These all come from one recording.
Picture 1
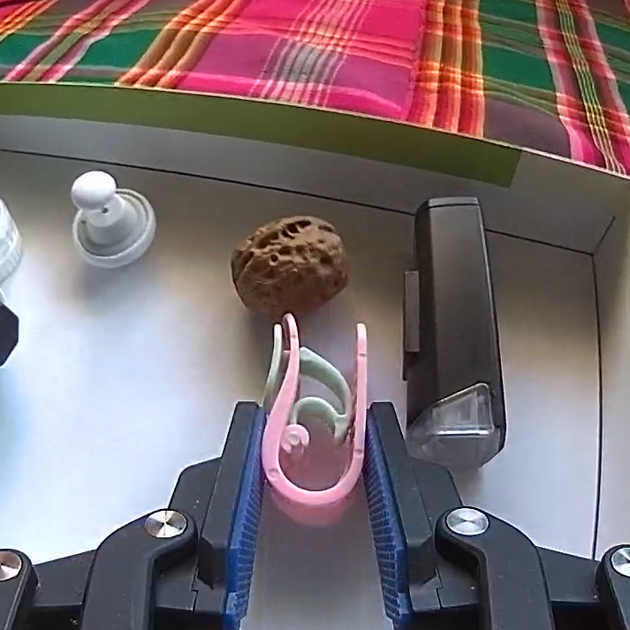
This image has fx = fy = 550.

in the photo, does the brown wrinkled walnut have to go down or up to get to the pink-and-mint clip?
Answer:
down
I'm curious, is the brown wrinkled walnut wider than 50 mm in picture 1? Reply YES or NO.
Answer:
NO
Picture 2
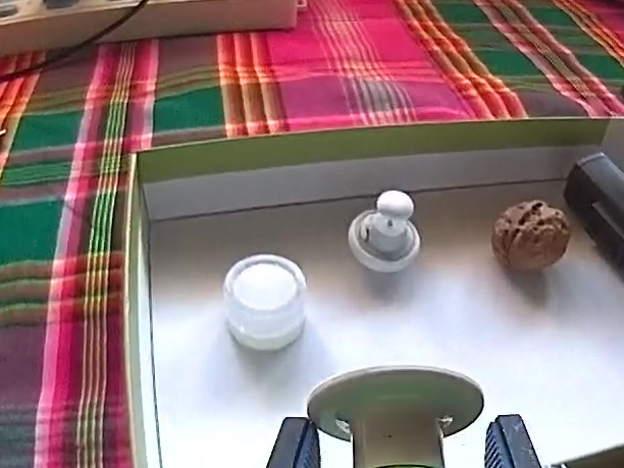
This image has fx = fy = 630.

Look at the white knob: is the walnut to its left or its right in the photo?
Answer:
right
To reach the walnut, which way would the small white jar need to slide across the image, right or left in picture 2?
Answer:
right
